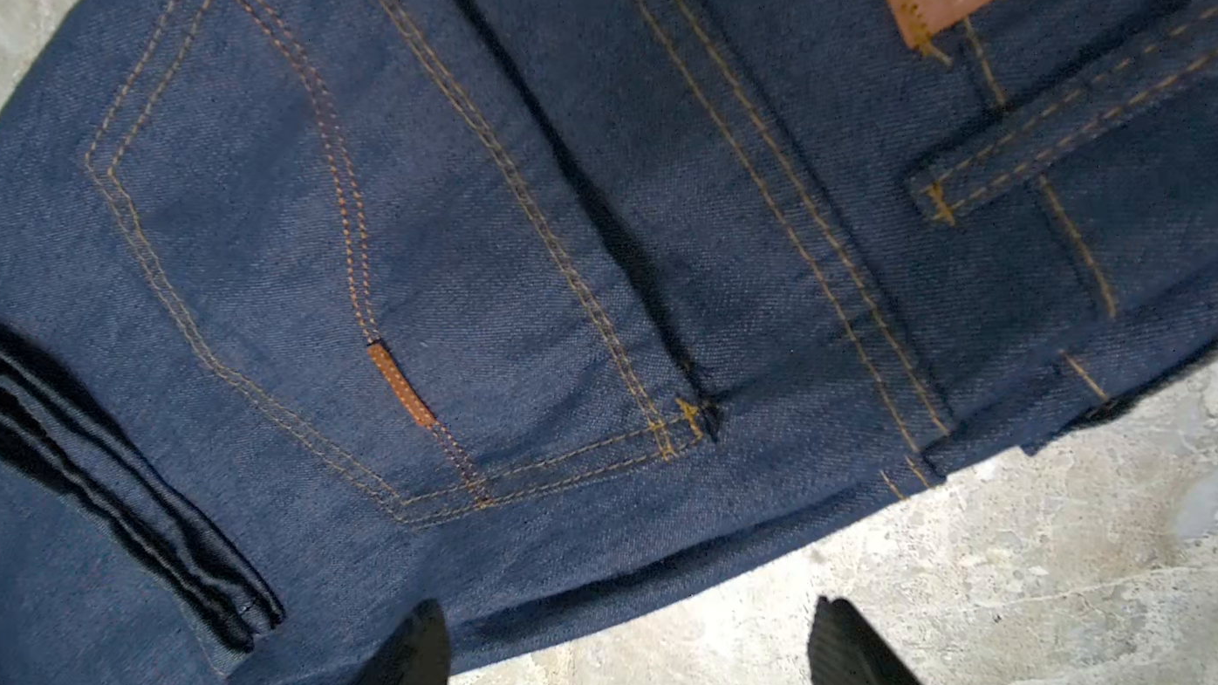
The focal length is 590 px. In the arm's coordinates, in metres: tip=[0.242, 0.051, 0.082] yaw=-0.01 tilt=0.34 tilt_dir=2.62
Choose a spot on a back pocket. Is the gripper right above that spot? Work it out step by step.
Back pocket: at (380, 270)
Spot straight below the gripper: (686, 439)
Gap right in the picture ≈ -0.090 m
Gap up in the picture ≈ 0.034 m
Picture right, in the arm's axes = (cos(yaw), sin(yaw)) = (cos(-0.01), sin(-0.01)) = (1.000, -0.010)
Picture up, in the arm's axes = (-sin(yaw), cos(yaw)) = (0.010, 1.000)
Move = gap right * picture right + gap up * picture up = -0.090 * (1.000, -0.010) + 0.034 * (0.010, 1.000) = (-0.090, 0.035) m
New position = tip + move = (0.242, 0.051) + (-0.090, 0.035) = (0.152, 0.086) m
Length of the move = sqrt((-0.090)^2 + 0.035^2) = 0.097 m
Lined up (within 0.02 m)? 0.097 >= 0.02, so no
